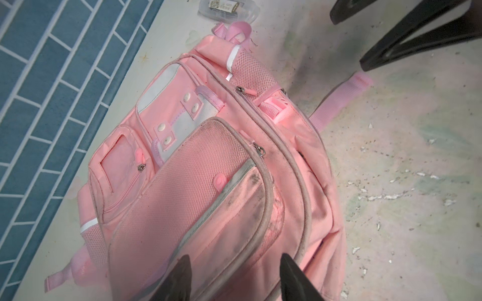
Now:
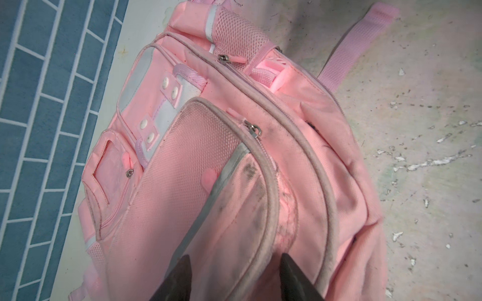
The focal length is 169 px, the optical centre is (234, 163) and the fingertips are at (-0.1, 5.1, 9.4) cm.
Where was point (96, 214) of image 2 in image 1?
[98, 200]
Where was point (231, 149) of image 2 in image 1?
[241, 161]
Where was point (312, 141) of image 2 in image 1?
[300, 166]
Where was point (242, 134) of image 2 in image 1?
[251, 152]
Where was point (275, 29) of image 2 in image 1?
[282, 72]
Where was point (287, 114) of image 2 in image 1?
[285, 143]
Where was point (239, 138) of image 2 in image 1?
[248, 154]
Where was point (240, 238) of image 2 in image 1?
[241, 226]
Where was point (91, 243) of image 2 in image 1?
[87, 227]
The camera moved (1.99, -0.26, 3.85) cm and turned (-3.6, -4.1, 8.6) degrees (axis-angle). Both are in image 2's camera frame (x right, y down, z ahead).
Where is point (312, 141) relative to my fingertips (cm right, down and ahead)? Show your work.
Same point in image 1: (300, 166)
Lens distortion: small
Corrected for the turn = (300, 166) rotated by (3.6, 4.1, -8.6) degrees = (313, 144)
Shift in y = 144 - 141 = 3 px, too small to triangulate
Estimated depth ≈ 11.7 cm
Right of the camera = (x - centre x) × depth / focal length = (312 - 234) × 11.7 / 169 = 5.4 cm
Down from the camera = (y - centre y) × depth / focal length = (141 - 163) × 11.7 / 169 = -1.5 cm
Offset = (right, down, depth) - fingertips = (5.4, -1.5, 11.7) - (-0.1, 5.1, 9.4) = (5.5, -6.6, 2.3) cm
Between the fingers? no
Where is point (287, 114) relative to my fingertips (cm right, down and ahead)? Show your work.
Same point in image 1: (285, 143)
Lens distortion: small, but non-square pixels can throw off triangulation
Estimated depth ≈ 12.0 cm
Right of the camera ≈ 3.8 cm
Down from the camera ≈ -3.3 cm
Offset = (right, down, depth) - fingertips = (3.8, -3.3, 12.0) - (-0.1, 5.1, 9.4) = (3.9, -8.4, 2.6) cm
Between the fingers? no
